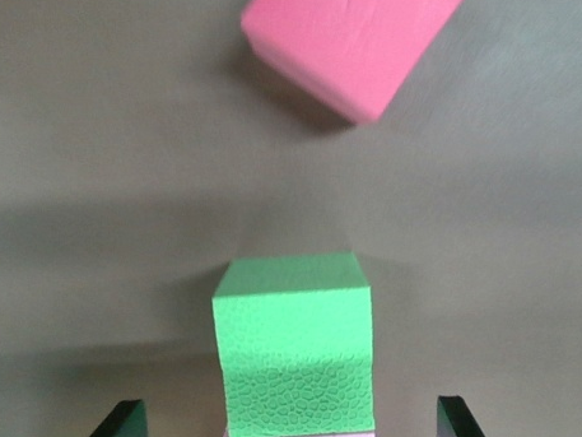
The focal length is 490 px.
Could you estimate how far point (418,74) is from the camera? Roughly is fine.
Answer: About 9 inches
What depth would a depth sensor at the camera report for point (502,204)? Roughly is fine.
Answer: About 9 inches
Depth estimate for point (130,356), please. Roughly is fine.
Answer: About 10 inches
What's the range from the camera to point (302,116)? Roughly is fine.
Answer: About 9 inches
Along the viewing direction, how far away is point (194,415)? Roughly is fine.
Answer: About 10 inches
